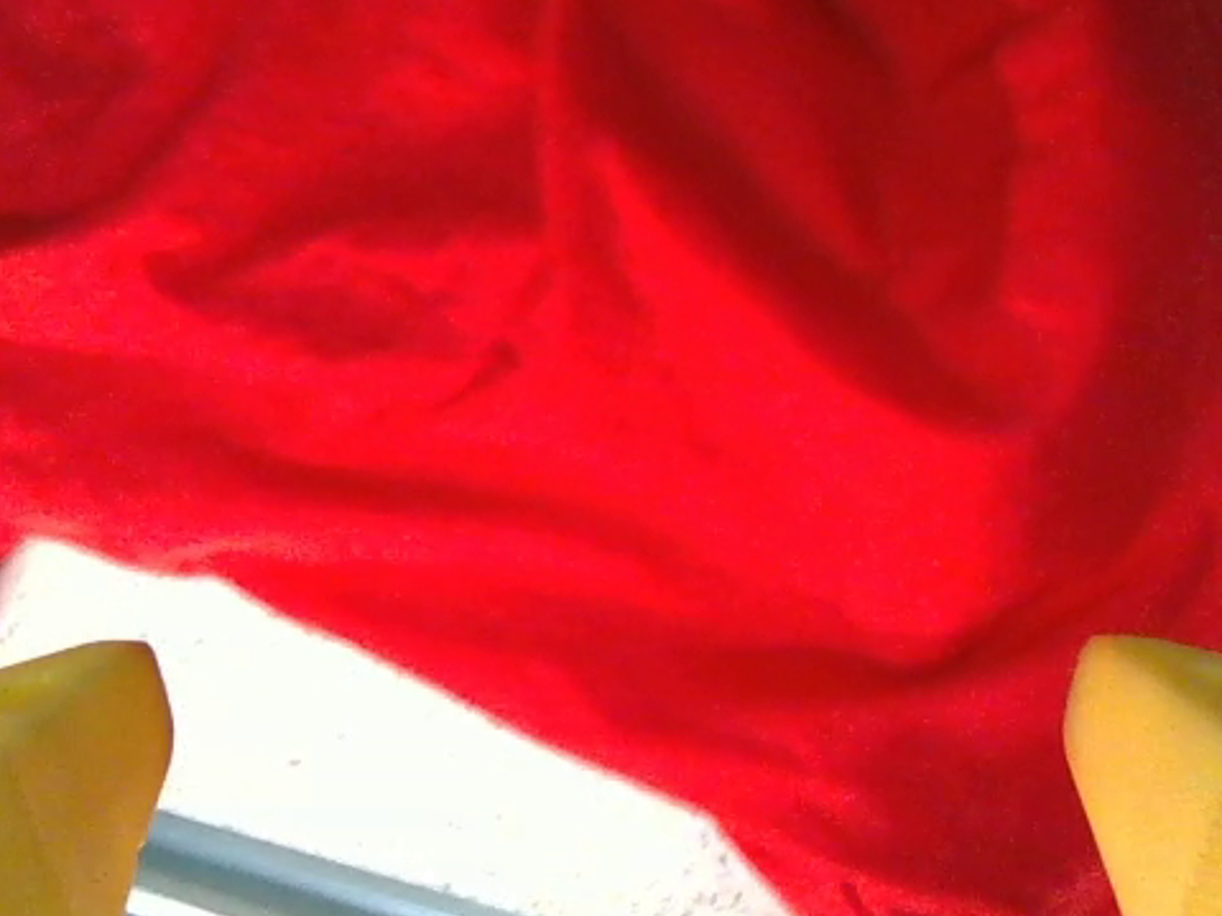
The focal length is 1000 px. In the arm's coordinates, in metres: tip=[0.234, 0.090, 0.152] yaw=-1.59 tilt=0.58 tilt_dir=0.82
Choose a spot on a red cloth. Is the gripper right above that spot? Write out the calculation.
Red cloth: pixel (549, 210)
Where the gripper would land: (882, 436)
Gap right in the picture ~ -0.078 m
Gap up in the picture ~ 0.050 m
Picture right, in the arm's axes = (cos(yaw), sin(yaw)) = (cos(-1.59), sin(-1.59)) = (-0.019, -1.000)
Picture up, in the arm's axes = (-sin(yaw), cos(yaw)) = (1.000, -0.019)
Move = gap right * picture right + gap up * picture up = -0.078 * (-0.019, -1.000) + 0.050 * (1.000, -0.019) = (0.051, 0.077) m
New position = tip + move = (0.234, 0.090) + (0.051, 0.077) = (0.285, 0.167) m
Length of the move = sqrt(0.051**2 + 0.077**2) = 0.092 m
Lined up (within 0.02 m)? 0.092 >= 0.02, so no
